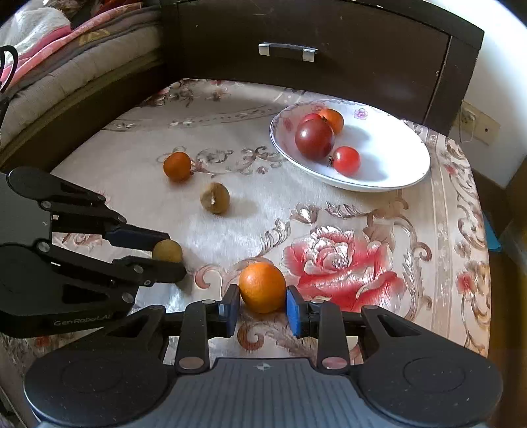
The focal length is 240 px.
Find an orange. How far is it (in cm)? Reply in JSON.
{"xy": [262, 286], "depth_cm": 13.5}
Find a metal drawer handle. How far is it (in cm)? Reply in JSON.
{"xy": [288, 50], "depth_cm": 29.0}
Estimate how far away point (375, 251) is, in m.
0.192
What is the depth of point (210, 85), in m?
0.386
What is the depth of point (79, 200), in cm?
14.0
